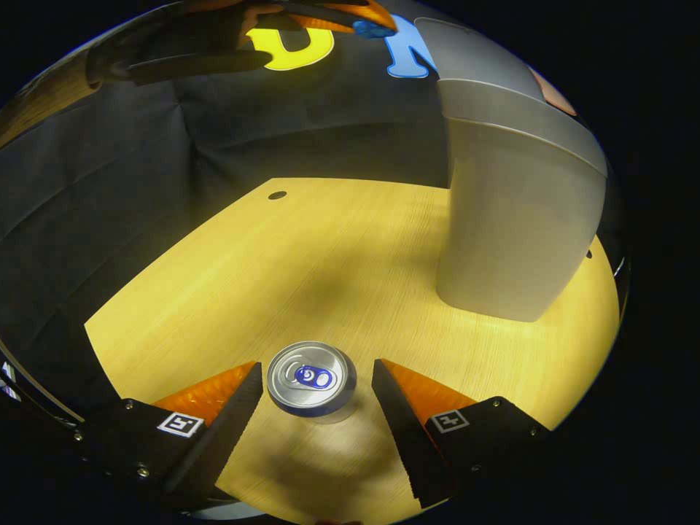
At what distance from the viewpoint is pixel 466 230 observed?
0.203 m

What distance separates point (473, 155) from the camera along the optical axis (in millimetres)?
147

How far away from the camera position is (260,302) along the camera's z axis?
296 mm

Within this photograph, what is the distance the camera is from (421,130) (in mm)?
473

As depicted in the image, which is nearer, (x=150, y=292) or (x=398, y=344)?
(x=398, y=344)

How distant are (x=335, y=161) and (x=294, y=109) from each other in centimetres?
21.4

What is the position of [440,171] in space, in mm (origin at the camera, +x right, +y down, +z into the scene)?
(250, -275, 546)

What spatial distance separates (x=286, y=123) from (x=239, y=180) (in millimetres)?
289

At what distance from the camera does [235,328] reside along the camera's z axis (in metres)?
0.264

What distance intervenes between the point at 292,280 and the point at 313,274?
0.102 feet

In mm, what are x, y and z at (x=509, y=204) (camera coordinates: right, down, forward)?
(137, -55, 156)

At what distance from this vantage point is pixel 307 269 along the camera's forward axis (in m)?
0.339

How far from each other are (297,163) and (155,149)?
54.1cm

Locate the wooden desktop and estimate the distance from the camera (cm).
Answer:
[294,269], 34.1 cm

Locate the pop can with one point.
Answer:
[312,378]

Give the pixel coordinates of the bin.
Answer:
[517, 211]

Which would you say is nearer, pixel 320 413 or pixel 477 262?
pixel 320 413

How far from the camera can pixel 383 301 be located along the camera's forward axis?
0.283 meters

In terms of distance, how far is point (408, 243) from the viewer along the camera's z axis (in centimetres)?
36.2

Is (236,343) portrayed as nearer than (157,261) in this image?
Yes
